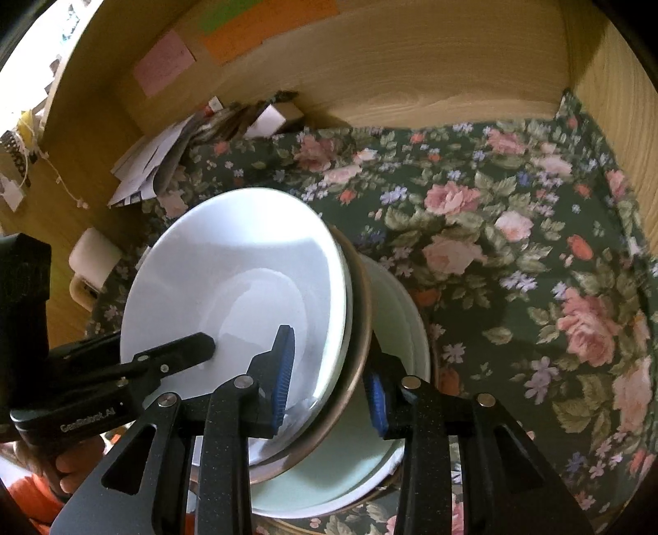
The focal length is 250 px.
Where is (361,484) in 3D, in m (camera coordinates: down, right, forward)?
(0.100, 0.019, 0.088)

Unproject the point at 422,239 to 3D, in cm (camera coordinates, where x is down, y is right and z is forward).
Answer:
(-2.8, 8.4, 20.1)

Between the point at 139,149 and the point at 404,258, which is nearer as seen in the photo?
the point at 404,258

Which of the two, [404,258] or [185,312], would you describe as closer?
[185,312]

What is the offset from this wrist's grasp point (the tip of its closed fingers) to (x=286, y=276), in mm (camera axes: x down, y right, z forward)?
(-34, -21, 13)

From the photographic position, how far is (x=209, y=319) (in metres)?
0.156

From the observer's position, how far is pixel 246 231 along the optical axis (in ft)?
0.480

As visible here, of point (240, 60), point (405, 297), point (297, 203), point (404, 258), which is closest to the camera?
point (297, 203)

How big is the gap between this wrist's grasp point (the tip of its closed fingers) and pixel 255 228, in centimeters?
7.5

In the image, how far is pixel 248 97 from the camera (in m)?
0.329

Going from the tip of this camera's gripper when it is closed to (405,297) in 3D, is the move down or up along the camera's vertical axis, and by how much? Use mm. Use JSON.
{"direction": "up", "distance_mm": 22}

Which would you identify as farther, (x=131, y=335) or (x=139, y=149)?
(x=139, y=149)

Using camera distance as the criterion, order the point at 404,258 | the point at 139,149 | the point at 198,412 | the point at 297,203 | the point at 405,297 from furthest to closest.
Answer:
the point at 139,149, the point at 404,258, the point at 405,297, the point at 297,203, the point at 198,412

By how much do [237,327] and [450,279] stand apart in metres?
0.149

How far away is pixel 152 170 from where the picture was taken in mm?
253

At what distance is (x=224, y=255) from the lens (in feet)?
0.515

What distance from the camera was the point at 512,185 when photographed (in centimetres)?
19.3

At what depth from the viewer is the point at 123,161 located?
36.2cm

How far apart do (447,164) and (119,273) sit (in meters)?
0.497

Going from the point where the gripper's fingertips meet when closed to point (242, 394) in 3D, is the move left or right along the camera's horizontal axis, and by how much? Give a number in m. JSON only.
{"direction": "left", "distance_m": 0.026}

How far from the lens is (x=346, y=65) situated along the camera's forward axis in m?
0.263

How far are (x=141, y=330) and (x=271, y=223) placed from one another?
0.357 ft

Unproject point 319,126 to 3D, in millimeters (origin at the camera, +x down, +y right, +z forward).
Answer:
(-232, -5, 358)

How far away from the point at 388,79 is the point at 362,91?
44 millimetres

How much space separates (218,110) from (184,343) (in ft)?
1.302

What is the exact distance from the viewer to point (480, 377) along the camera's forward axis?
0.118m

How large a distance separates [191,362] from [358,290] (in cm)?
10.9
